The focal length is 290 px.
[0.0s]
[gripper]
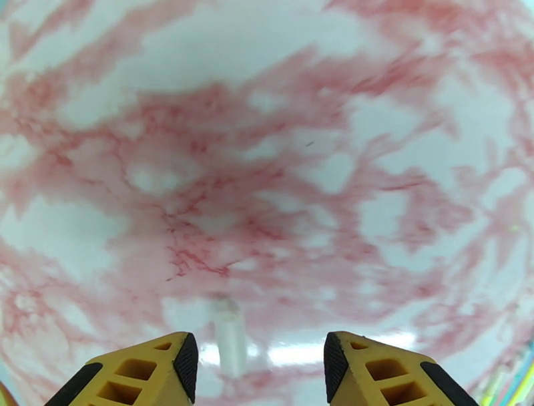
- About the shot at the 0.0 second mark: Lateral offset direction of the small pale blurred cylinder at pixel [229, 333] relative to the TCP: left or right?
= left
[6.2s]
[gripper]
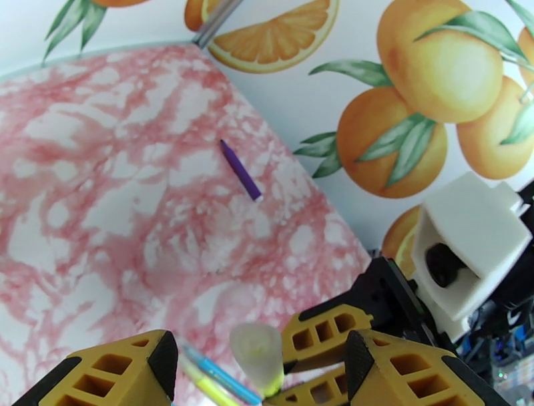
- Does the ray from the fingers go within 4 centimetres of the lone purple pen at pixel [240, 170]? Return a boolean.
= false
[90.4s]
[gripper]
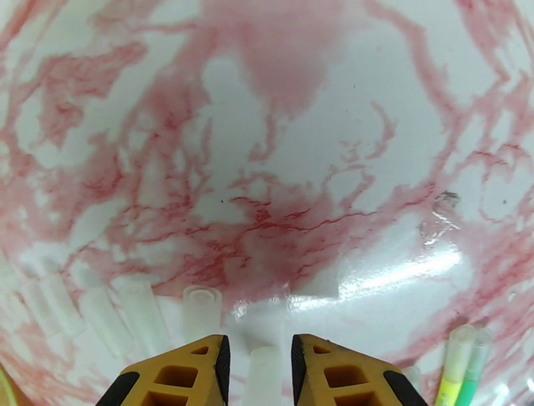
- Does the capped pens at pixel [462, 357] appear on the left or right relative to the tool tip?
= right
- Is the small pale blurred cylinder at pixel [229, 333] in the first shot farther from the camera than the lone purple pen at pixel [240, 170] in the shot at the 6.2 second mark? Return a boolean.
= false
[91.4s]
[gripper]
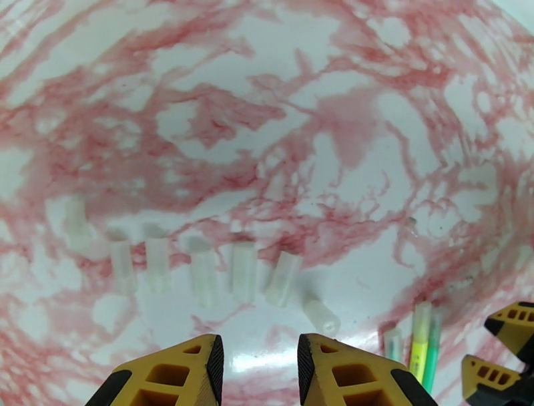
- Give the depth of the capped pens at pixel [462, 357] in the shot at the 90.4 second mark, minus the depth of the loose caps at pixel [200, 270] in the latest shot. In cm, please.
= -8.1
